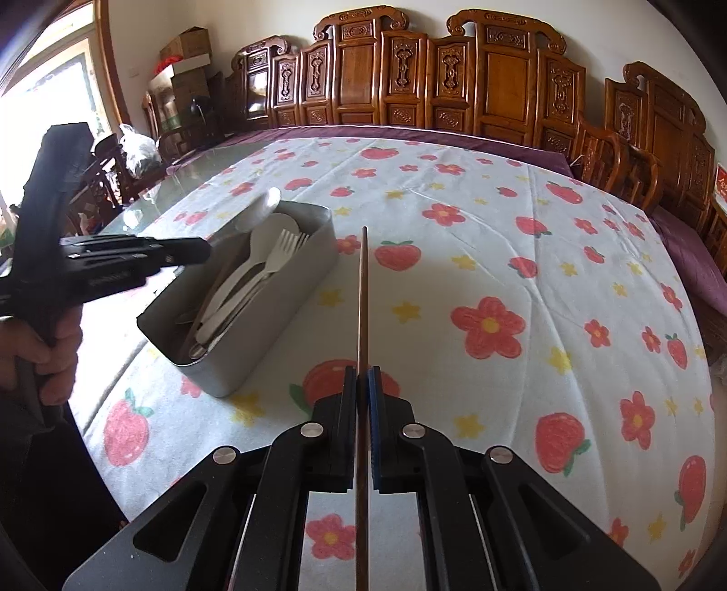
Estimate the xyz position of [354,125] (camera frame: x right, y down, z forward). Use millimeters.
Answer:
(-34, -852, 1120)

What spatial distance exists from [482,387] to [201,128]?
6.646 ft

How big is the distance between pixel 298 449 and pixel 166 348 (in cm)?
24.6

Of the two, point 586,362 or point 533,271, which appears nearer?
point 586,362

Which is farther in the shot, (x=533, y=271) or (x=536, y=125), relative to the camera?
(x=536, y=125)

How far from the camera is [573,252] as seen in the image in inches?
11.01

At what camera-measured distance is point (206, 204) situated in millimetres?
464

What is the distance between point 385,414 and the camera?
0.088 m

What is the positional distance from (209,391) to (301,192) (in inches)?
13.66

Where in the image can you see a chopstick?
[362,291]

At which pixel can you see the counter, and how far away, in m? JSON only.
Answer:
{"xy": [499, 255], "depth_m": 0.284}

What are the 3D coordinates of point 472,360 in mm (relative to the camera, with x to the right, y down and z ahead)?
(88, 42, 207)

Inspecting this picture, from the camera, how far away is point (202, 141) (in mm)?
1382

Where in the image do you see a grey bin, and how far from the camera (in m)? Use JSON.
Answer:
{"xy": [272, 318], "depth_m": 0.223}

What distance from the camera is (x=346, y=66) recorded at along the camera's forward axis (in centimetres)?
100.1

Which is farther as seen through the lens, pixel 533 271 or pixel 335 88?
pixel 335 88

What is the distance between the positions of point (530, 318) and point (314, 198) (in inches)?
13.35

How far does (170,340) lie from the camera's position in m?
0.241

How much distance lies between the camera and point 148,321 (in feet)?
0.700

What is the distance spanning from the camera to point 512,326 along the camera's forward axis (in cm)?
22.3
